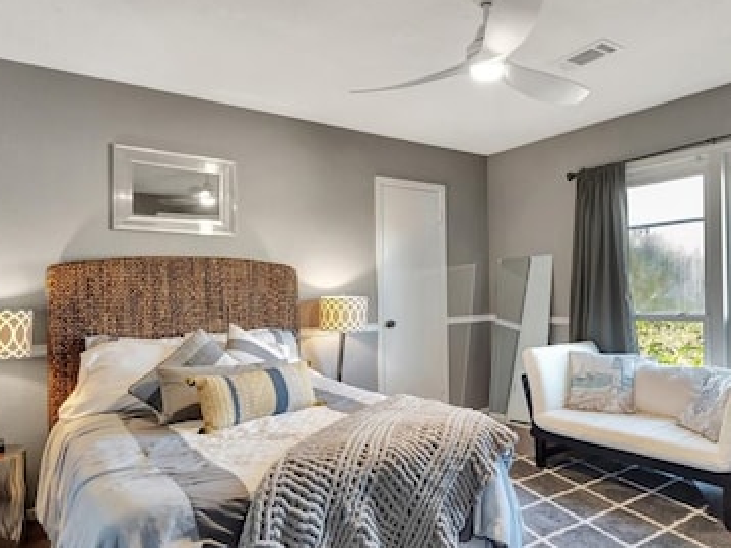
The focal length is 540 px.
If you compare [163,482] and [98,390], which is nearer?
[163,482]

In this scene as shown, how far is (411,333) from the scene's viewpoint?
15.3 ft

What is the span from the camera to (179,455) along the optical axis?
2.06m

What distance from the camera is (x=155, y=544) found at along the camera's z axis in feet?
4.87

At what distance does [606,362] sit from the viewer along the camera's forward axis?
11.5ft

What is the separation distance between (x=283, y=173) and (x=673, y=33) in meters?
2.65

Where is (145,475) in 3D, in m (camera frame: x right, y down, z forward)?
(-0.69, 0.65, 1.80)

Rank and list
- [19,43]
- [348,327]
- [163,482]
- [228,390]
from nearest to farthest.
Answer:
[163,482] < [228,390] < [19,43] < [348,327]

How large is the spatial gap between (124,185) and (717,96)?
3878 mm

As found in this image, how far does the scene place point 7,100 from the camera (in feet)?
10.6

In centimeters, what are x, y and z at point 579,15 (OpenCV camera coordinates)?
(105, -125, 254)

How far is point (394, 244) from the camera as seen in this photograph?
460cm

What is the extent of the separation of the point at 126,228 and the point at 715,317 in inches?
153

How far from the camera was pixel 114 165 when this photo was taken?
349 centimetres

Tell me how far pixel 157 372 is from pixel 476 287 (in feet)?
10.3

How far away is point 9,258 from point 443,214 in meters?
3.20

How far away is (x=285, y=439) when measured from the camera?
2236 millimetres

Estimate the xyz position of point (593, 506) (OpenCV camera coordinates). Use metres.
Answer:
(1.27, 1.29, 2.81)

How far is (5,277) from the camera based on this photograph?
125 inches

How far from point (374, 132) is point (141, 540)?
3.62 m

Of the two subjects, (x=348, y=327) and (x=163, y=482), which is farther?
(x=348, y=327)

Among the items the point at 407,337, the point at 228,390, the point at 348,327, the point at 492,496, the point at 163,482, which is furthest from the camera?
the point at 407,337

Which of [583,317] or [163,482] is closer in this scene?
[163,482]
